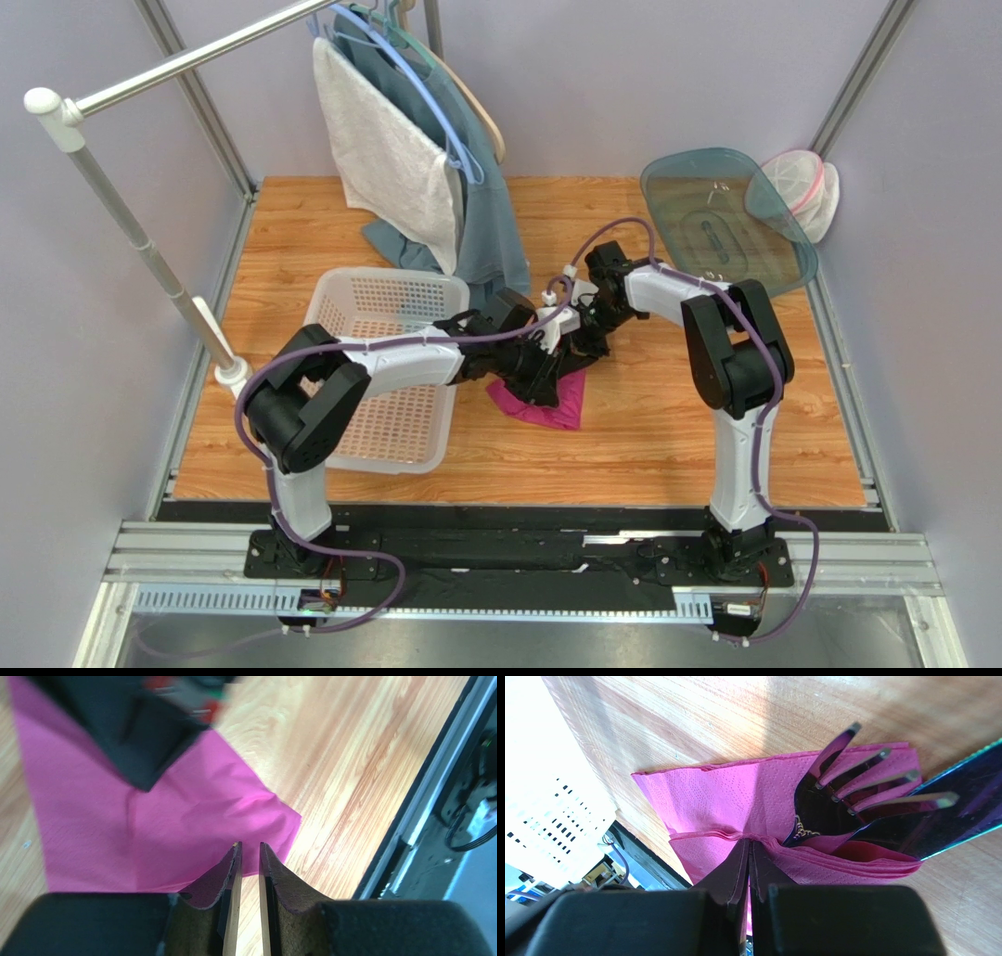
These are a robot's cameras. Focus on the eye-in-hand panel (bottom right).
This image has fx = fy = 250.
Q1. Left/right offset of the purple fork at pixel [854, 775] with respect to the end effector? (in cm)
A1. I'd say 3.3 centimetres right.

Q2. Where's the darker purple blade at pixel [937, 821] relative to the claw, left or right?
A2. Right, as far as I can tell.

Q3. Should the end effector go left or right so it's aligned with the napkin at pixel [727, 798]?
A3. Left for the napkin at pixel [727, 798].

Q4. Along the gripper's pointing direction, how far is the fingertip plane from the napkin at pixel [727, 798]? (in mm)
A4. Roughly 10 millimetres.

